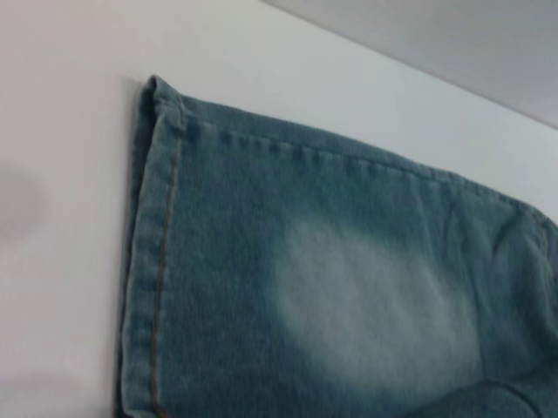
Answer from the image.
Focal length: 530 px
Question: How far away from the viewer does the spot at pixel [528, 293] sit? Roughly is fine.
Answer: 17 inches.

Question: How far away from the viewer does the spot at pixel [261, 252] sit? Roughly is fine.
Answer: 11 inches.

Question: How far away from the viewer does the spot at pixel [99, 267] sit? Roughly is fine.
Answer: 9 inches.

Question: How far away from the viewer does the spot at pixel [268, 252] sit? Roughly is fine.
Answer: 11 inches.

